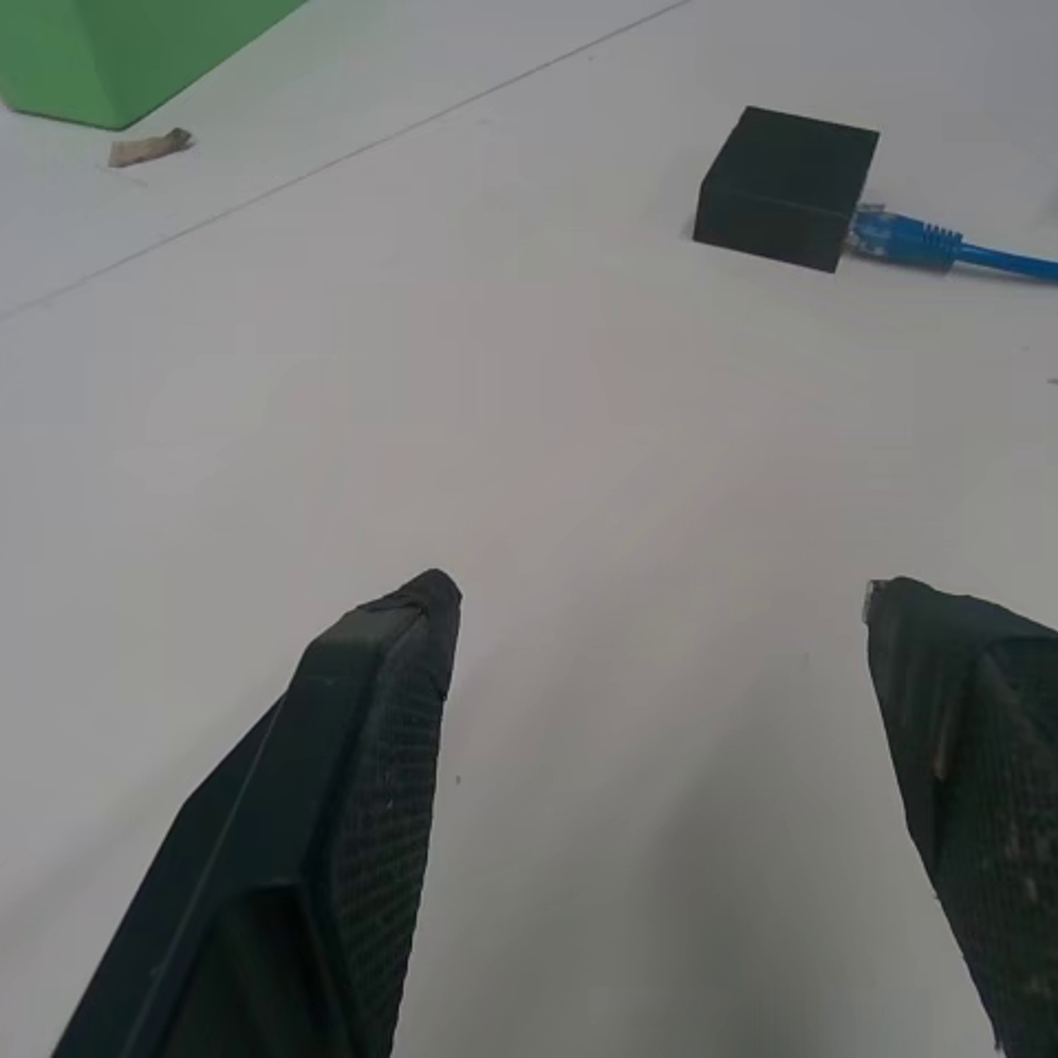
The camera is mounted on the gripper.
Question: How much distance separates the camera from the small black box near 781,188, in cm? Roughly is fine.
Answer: 24 cm

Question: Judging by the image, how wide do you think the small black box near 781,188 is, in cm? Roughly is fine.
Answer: 4 cm

